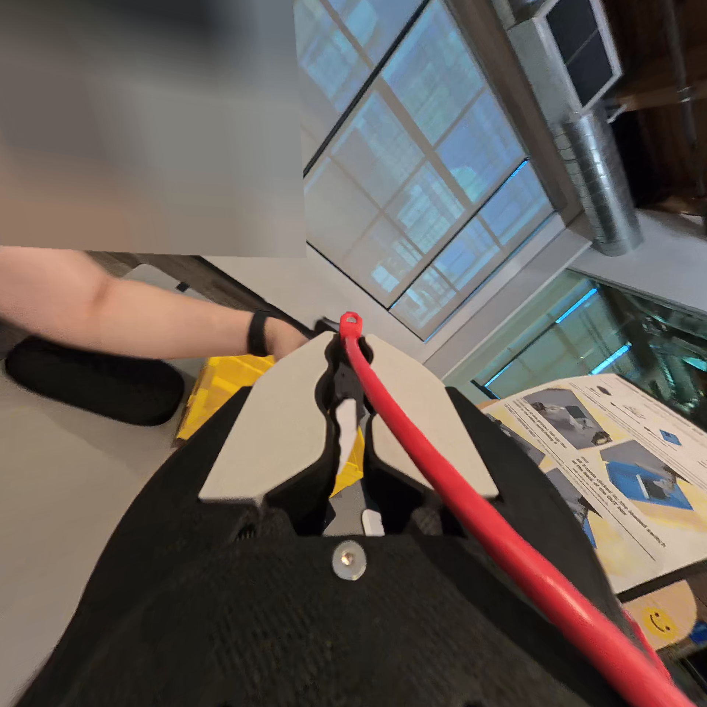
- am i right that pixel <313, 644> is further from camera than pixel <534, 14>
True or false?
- false
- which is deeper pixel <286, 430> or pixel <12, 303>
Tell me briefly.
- Measured from the camera, the farther of pixel <286, 430> and pixel <12, 303> is pixel <12, 303>.
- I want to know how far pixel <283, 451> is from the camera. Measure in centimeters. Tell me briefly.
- Relative to the camera, pixel <283, 451> sits at a depth of 7.4 cm.
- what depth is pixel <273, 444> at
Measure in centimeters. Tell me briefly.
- The camera sees pixel <273, 444> at a depth of 7.6 cm.
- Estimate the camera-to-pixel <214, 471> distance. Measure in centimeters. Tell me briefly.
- In camera coordinates, pixel <214, 471> has a depth of 6.9 cm.
